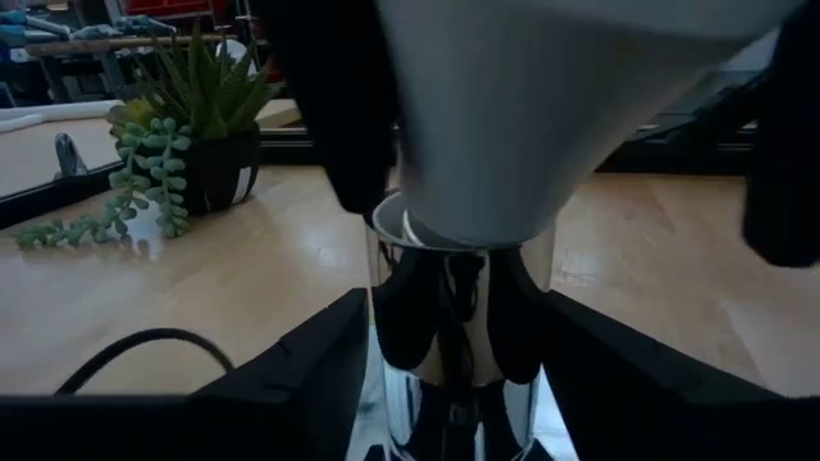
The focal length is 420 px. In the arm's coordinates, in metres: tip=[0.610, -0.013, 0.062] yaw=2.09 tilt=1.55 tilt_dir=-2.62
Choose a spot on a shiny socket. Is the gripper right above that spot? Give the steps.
Shiny socket: at (456, 334)
Going straight down, the gripper lands at: (451, 440)
Gap right in the image: about -0.001 m
Gap up in the image: about -0.028 m (measured parallel to the ground, though from here the point appears above the landing spot)
Image right, in the arm's axes = (cos(yaw), sin(yaw)) = (cos(2.09), sin(2.09)) = (-0.496, 0.868)
Image up, in the arm's axes = (-sin(yaw), cos(yaw)) = (-0.868, -0.496)
Move = gap right * image right + gap up * image up = -0.001 * (-0.496, 0.868) + (-0.028) * (-0.868, -0.496) = (0.025, 0.013) m
New position = tip + move = (0.610, -0.013) + (0.025, 0.013) = (0.635, 0.000) m
Length of the move = sqrt(0.025^2 + 0.013^2) = 0.028 m
Lined up (within 0.02 m)? 0.028 >= 0.02, so no
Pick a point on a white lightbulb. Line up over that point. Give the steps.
White lightbulb: at (538, 115)
Going straight down, the gripper lands at: (451, 440)
Gap right in the image: about 0.007 m
Gap up in the image: about -0.043 m (measured parallel to the ground, though from here the point appears above the landing spot)
Image right, in the arm's axes = (cos(yaw), sin(yaw)) = (cos(2.09), sin(2.09)) = (-0.496, 0.868)
Image up, in the arm's axes = (-sin(yaw), cos(yaw)) = (-0.868, -0.496)
Move = gap right * image right + gap up * image up = 0.007 * (-0.496, 0.868) + (-0.043) * (-0.868, -0.496) = (0.034, 0.027) m
New position = tip + move = (0.610, -0.013) + (0.034, 0.027) = (0.644, 0.014) m
Length of the move = sqrt(0.034^2 + 0.027^2) = 0.043 m
Lined up before the move (within 0.02 m)? 0.043 >= 0.02, so no
